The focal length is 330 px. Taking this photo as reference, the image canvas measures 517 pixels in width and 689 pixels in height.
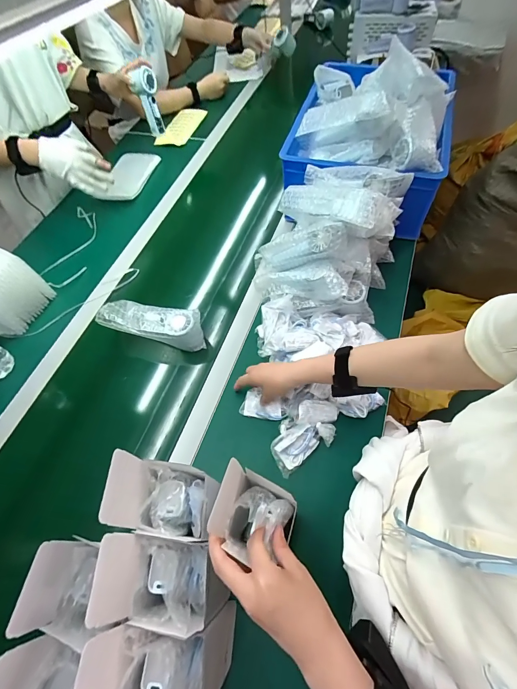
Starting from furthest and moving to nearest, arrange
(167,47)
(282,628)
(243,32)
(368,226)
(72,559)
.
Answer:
(167,47) → (243,32) → (368,226) → (72,559) → (282,628)

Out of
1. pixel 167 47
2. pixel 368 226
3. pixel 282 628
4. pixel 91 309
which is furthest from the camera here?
pixel 167 47

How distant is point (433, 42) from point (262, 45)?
1.936 ft

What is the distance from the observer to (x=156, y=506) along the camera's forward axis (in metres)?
0.363

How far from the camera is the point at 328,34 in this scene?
1471 mm

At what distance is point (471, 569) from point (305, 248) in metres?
0.529

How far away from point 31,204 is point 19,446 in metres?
0.631

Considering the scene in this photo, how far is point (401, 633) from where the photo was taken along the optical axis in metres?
0.303

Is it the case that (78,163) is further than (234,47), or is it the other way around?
(234,47)

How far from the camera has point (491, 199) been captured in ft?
4.077

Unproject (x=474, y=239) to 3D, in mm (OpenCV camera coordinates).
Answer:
(897, -428, 1329)

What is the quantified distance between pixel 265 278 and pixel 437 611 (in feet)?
1.887

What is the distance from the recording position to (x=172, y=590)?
1.077 ft

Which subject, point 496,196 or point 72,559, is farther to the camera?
point 496,196

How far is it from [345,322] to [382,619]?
460mm

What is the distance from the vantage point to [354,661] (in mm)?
259

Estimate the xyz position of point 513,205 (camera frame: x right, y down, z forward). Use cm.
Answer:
(97.5, -52.2, 122.0)

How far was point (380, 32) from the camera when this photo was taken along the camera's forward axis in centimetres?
108.4

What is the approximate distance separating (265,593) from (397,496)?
19.3 cm

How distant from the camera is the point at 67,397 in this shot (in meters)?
0.885

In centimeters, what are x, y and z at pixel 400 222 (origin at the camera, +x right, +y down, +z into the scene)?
(32.3, -27.0, 73.4)

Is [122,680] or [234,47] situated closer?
[122,680]

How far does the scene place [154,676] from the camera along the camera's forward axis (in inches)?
11.88
